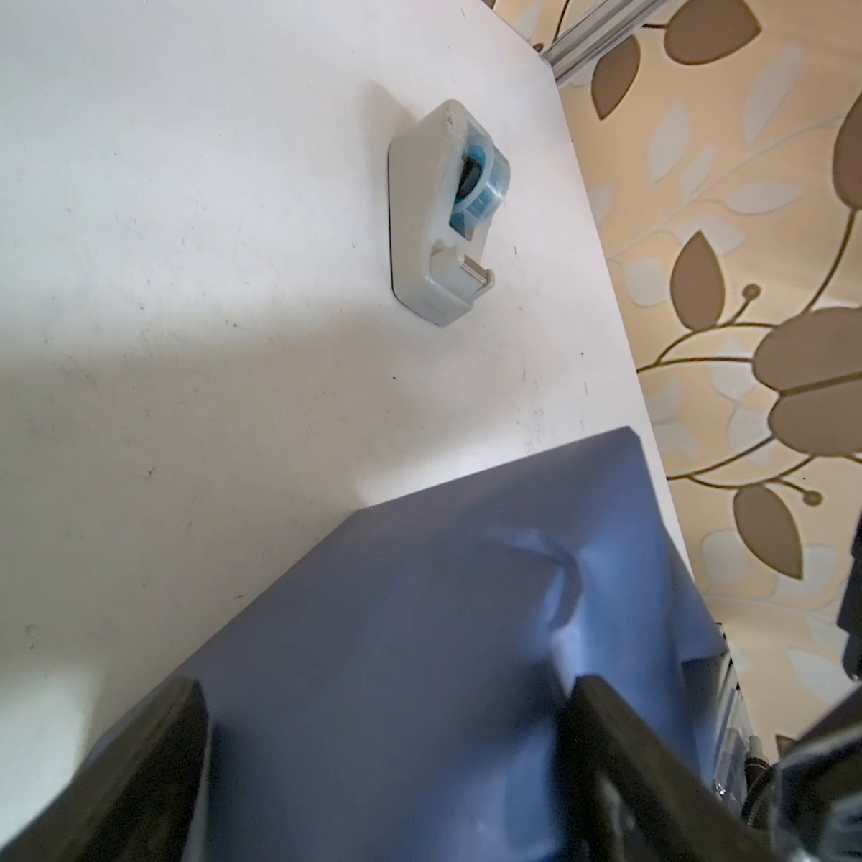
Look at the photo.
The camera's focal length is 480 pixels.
Q: how far are the fingertips from the grey-white tape dispenser? Round it. Don't use digits. Answer: twenty-five centimetres
